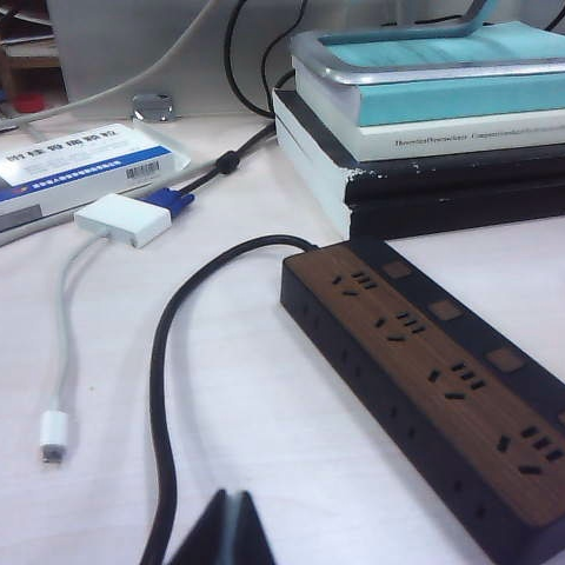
Query: Determine the left-right offset of the power strip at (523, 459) from the fingertips. (in millimetres) Format: JSON Count right as positive.
Result: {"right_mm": 101}
Query: how far forward along the tool axis is the power strip relative to the finger tips
(in millimetres) Format: JSON
Result: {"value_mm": 86}
